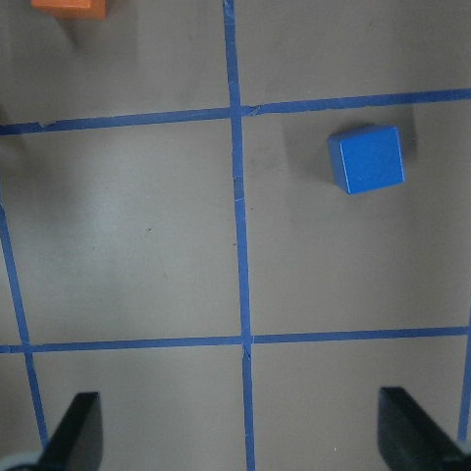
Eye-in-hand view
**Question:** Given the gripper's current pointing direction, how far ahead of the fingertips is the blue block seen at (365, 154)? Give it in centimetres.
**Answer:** Roughly 23.9 cm.

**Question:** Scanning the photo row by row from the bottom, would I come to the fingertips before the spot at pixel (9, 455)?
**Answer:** No.

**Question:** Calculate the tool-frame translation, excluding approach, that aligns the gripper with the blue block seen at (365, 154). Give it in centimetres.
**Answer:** Move the gripper 12.3 cm right and 10.4 cm up.

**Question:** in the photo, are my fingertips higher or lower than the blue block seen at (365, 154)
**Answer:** The fingertips are lower in the photo.

